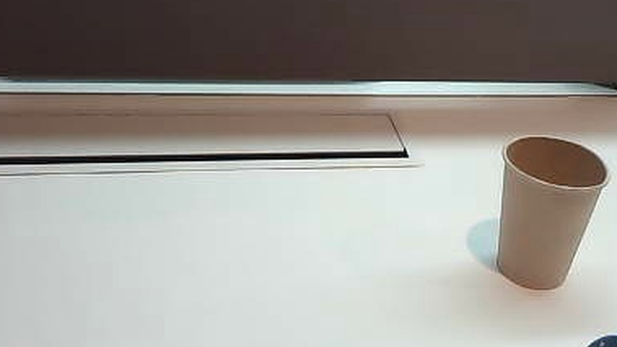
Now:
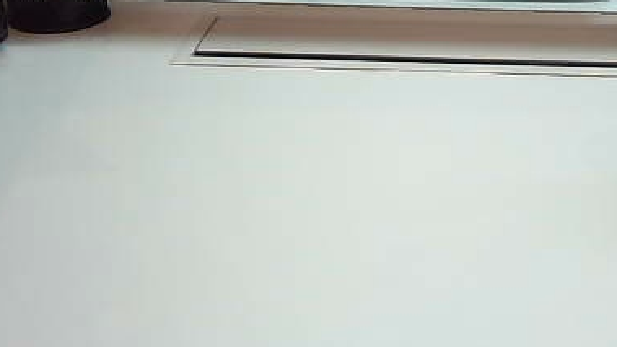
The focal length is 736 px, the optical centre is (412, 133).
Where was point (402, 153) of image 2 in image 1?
[172, 267]
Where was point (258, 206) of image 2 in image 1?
[21, 342]
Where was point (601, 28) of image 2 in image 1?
[370, 113]
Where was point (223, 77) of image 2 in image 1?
out of view
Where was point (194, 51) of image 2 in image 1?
out of view
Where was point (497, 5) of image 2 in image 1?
[277, 90]
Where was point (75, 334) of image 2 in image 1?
out of view
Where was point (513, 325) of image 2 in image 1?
out of view
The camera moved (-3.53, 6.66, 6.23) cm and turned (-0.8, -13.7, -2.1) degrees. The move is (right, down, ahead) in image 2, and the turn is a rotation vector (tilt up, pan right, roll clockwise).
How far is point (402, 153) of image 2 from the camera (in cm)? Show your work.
Match in image 1: (172, 267)
Lens distortion: small
Corrected for the turn = (172, 267) rotated by (0.8, 13.7, 2.1) degrees = (352, 245)
Disparity in y = 245 - 153 = 92 px
Pixels from centre = 245 - 133 = 112 px
Depth = (focal length * move down - pixels from centre * move ahead) / disparity = (736 * 6.66 - 112 * 6.23) / 92 = (4901.76 - 697.76) / 92 = 4204 / 92 = 45.7 cm
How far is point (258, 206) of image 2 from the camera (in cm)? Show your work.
Match in image 1: (21, 342)
Lens distortion: small
Corrected for the turn = (21, 342) rotated by (0.8, 13.7, 2.1) degrees = (219, 303)
Disparity in y = 303 - 206 = 97 px
Pixels from centre = 303 - 133 = 170 px
Depth = (focal length * move down - pixels from centre * move ahead) / disparity = (736 * 6.66 - 170 * 6.23) / 97 = (4901.76 - 1059.1) / 97 = 3842.66 / 97 = 39.6 cm
